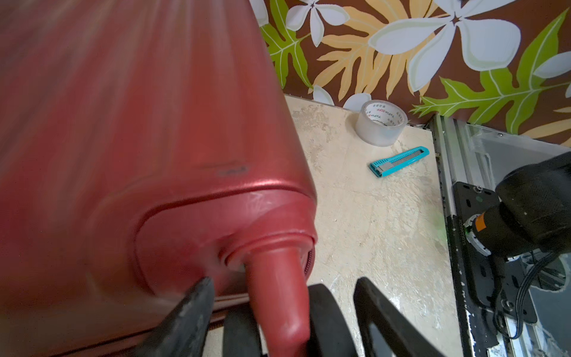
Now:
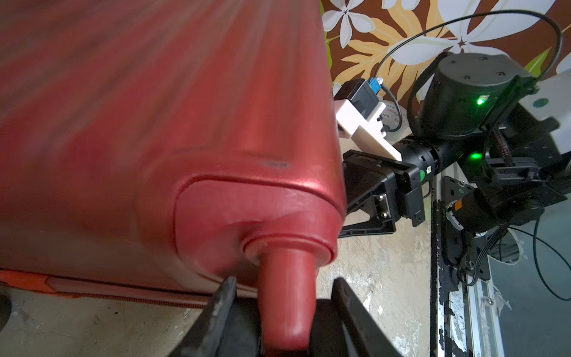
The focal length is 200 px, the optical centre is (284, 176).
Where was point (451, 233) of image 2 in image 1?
[476, 262]
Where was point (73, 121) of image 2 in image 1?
out of view
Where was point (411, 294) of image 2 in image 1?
out of view
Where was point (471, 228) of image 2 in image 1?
[501, 252]
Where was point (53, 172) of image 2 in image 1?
out of view
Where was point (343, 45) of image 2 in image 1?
[317, 44]
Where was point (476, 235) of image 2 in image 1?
[509, 259]
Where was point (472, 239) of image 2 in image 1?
[504, 265]
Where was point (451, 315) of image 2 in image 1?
out of view
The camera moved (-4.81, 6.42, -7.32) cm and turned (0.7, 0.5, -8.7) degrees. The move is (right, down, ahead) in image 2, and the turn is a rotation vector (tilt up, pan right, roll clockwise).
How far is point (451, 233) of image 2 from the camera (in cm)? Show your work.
Match in image 1: (476, 262)
Lens distortion: small
Corrected for the turn = (476, 262) rotated by (-0.7, -0.5, 8.7) degrees = (459, 292)
Disparity in y = 292 - 233 = 59 px
Pixels from centre = 292 - 176 = 116 px
Depth = (focal length * move down - pixels from centre * move ahead) / disparity = (200 * 6.42 - 116 * (-7.32)) / 59 = (1284 - (-849.12)) / 59 = 2133.12 / 59 = 36.2 cm
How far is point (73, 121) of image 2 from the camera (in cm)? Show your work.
Match in image 1: out of view, so can't triangulate
Estimated depth: about 8.2 cm
